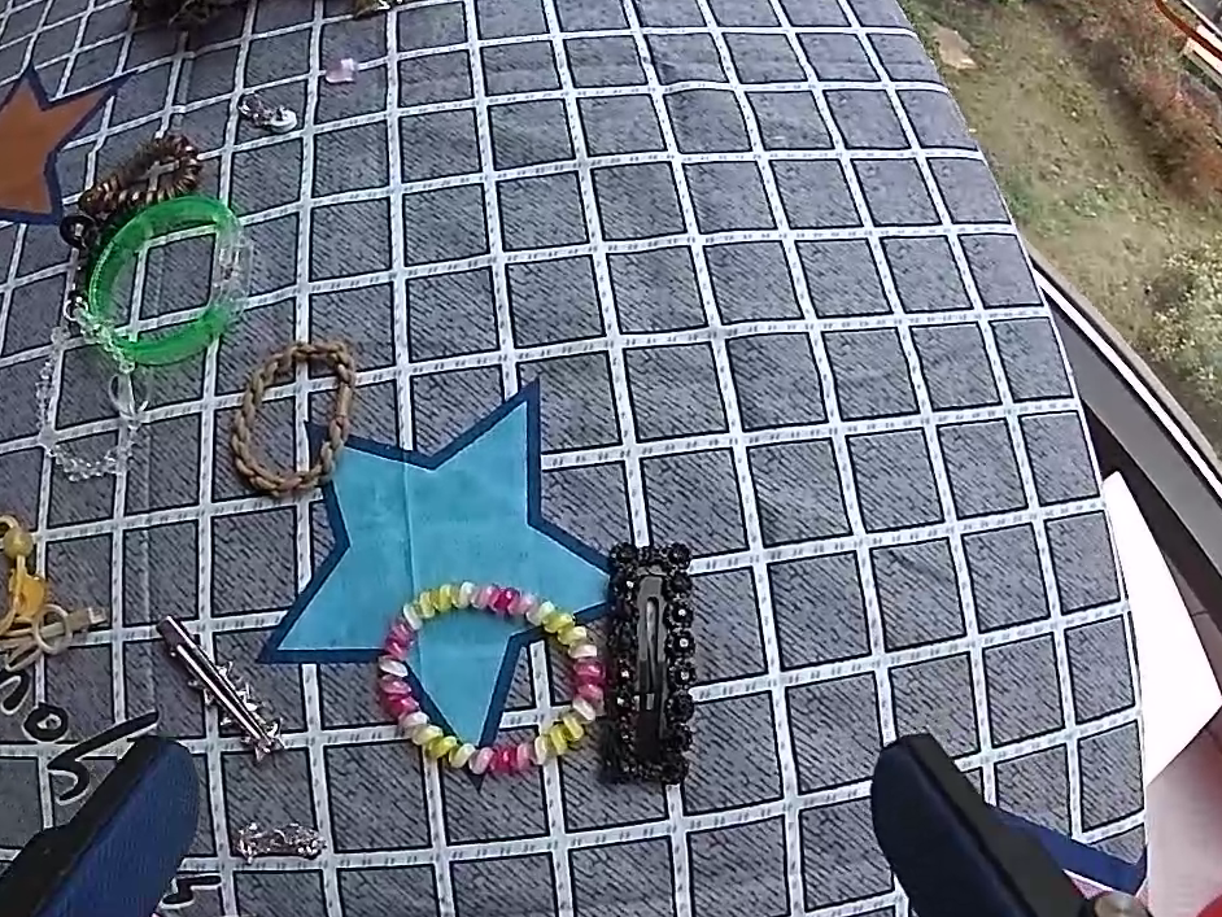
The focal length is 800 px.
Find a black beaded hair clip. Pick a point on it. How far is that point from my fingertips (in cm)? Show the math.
Where the fingertips would meet: pixel (538, 737), depth ≈ 12.9 cm
Black beaded hair clip: pixel (650, 647), depth ≈ 26.2 cm
Forward = object depth - fingertip depth = 26.2 - 12.9 = 13.3 cm
Right of the fingertips ≈ 3.9 cm
Down from the fingertips ≈ 0.7 cm
Distance = sqrt(forward^2 + right^2 + down^2) = sqrt(13.3^2 + 3.9^2 + 0.7^2) = 13.9 cm
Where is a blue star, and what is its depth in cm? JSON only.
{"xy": [411, 518], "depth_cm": 28.1}
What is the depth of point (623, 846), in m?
0.250
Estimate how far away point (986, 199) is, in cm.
30.6
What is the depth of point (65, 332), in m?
0.307
